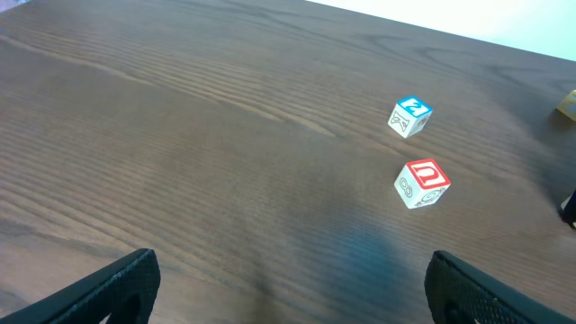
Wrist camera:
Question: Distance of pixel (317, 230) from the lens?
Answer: 24.0 cm.

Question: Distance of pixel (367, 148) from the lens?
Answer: 30.8 cm.

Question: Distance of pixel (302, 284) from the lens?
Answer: 21.1 cm.

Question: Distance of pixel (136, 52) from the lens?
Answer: 38.7 cm.

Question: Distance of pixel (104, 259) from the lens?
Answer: 20.9 cm.

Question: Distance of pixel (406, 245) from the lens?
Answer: 23.9 cm.

